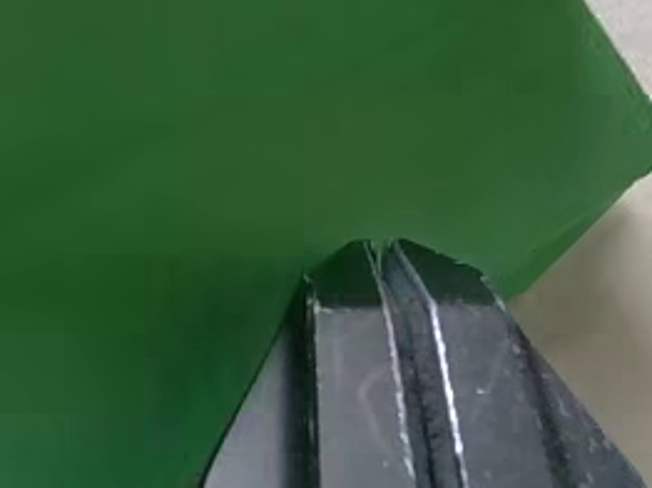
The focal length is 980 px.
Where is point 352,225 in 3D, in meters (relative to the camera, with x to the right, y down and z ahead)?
(0.003, -0.002, 0.108)

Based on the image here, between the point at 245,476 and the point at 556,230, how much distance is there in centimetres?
7.5

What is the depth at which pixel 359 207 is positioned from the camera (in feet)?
0.360

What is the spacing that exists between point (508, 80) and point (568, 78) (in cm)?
1.1

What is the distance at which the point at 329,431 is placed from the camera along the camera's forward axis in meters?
0.066

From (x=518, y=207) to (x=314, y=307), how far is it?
0.187 ft

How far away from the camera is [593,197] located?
13.3 cm

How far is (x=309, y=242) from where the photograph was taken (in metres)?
0.104

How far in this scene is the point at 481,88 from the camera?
0.124 meters

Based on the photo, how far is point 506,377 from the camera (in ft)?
0.232

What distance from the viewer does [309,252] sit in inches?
4.09

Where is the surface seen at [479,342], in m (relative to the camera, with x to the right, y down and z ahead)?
(0.011, 0.007, 0.073)

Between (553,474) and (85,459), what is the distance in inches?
1.69

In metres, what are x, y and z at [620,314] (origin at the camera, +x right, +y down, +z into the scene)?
(0.044, 0.011, 0.148)

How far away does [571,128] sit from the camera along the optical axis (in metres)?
0.131

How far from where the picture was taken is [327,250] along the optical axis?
105 millimetres
